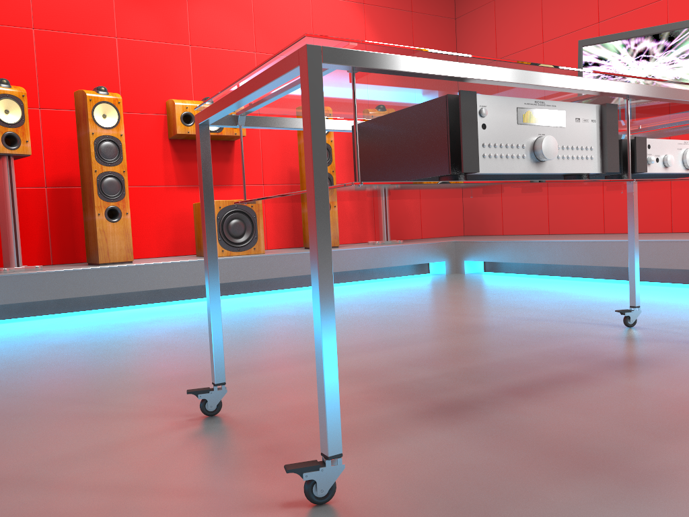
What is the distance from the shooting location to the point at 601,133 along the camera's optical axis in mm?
1243

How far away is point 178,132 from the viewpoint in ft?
13.2

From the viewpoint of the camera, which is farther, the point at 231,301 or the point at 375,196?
the point at 231,301

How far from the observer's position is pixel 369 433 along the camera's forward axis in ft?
3.88

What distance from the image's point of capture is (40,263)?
382 centimetres

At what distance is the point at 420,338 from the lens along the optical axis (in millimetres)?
2107

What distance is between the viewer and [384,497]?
91cm

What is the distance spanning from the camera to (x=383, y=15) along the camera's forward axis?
510 cm

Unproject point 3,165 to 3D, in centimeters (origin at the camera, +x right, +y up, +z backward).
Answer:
(-187, 51, -327)

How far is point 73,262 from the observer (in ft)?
12.9

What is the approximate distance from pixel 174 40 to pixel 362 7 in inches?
65.1

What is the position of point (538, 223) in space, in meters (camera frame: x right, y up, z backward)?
(1.57, 0.28, -4.84)

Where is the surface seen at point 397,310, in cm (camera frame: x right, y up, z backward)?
(25, -24, -280)

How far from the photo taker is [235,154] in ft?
14.6

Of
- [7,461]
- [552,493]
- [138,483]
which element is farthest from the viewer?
[7,461]

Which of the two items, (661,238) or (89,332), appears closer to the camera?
(89,332)

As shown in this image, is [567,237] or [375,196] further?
[567,237]

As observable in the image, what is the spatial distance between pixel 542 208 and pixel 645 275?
1456 millimetres

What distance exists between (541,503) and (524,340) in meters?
1.16

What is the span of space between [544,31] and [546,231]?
156cm

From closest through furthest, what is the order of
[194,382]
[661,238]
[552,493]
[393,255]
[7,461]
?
1. [552,493]
2. [7,461]
3. [194,382]
4. [661,238]
5. [393,255]

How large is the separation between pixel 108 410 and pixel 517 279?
9.94 feet

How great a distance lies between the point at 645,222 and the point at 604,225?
319mm
